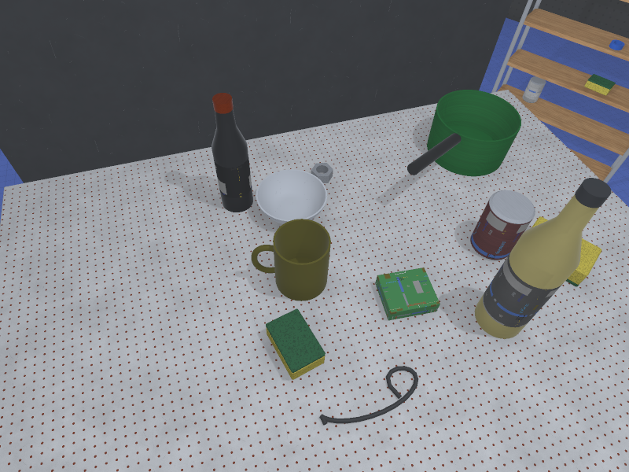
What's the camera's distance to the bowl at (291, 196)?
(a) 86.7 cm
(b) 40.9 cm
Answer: a
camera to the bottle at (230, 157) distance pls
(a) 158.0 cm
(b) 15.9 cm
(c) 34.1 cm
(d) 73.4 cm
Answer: d
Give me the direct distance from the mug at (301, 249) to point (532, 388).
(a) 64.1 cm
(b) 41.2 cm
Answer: b
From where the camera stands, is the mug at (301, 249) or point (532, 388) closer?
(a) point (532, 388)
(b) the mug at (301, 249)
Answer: a
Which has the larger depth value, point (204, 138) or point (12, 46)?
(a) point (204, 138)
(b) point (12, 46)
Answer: a
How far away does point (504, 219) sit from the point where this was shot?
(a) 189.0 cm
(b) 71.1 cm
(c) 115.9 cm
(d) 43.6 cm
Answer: b
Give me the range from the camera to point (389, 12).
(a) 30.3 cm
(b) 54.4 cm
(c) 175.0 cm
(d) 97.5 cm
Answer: d
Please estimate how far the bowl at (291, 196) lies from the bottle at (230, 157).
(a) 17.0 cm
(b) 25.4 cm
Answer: a
